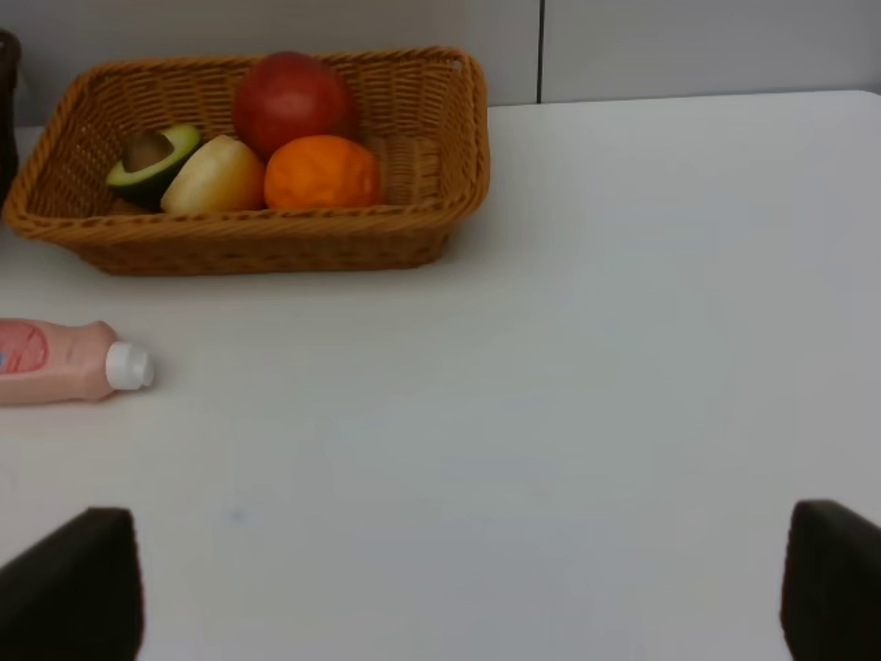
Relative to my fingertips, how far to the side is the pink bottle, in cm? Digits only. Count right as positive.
-21.5
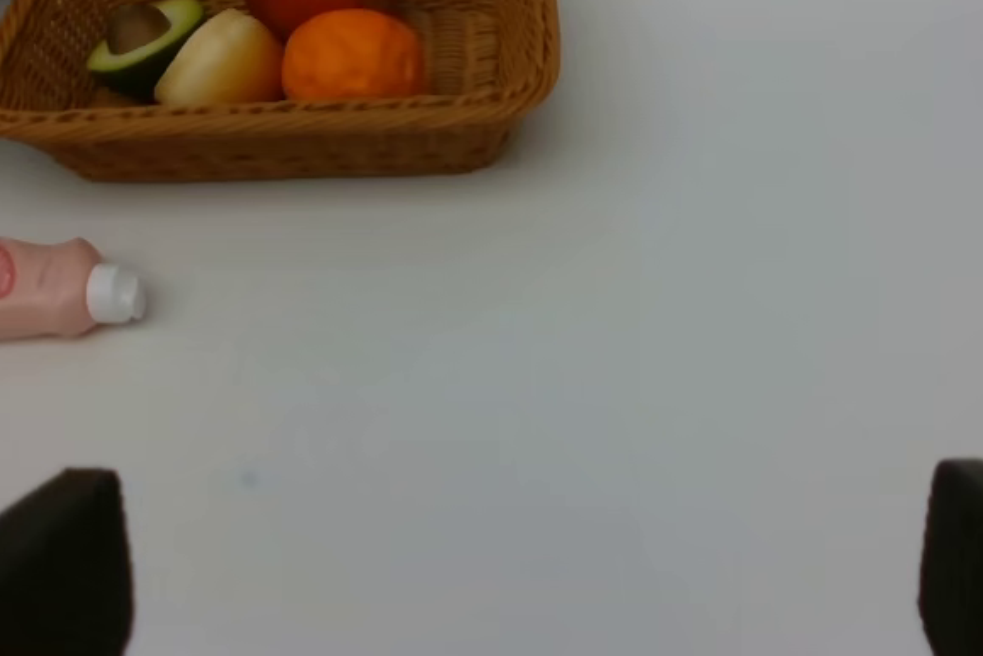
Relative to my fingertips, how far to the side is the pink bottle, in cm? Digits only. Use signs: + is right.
-21.5
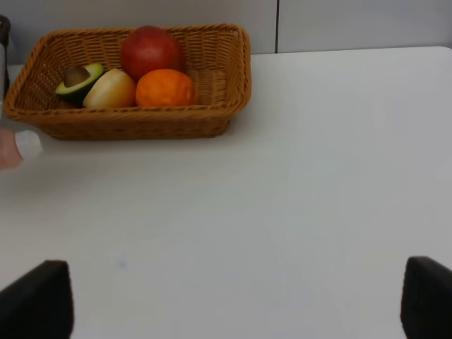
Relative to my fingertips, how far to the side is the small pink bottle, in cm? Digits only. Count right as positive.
-18.5
